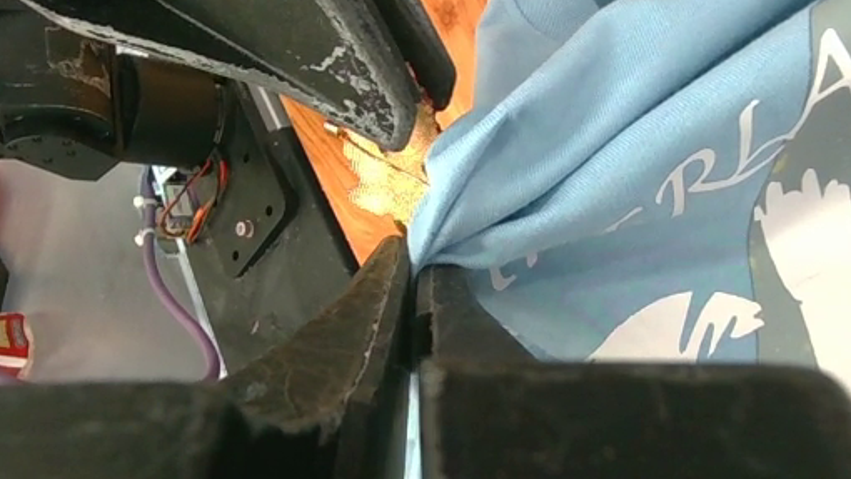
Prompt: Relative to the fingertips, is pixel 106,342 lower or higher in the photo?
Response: Lower.

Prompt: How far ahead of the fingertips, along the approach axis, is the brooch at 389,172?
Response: About 0.013 m.

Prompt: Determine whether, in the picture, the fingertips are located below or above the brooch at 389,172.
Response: Below.

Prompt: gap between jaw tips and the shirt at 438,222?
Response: About 0.025 m.

